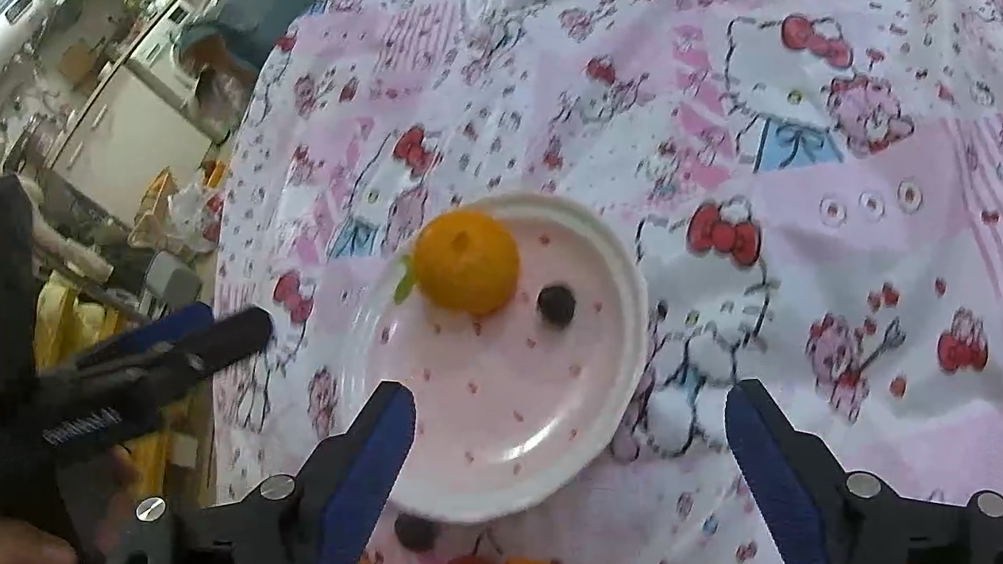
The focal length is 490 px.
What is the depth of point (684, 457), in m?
0.204
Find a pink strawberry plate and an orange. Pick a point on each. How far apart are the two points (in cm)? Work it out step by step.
Pink strawberry plate: pixel (520, 403), depth ≈ 26.1 cm
Orange: pixel (463, 256), depth ≈ 26.9 cm
Difference across the image ≈ 8.7 cm
Depth difference = 26.9 - 26.1 = 0.8 cm
Distance = √(difference across the image² + depth difference²) = √(8.7² + 0.8²) = 8.7 cm
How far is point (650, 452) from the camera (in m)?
0.213
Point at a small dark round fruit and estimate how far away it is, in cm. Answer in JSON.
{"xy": [556, 302], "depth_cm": 26.6}
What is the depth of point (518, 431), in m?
0.251
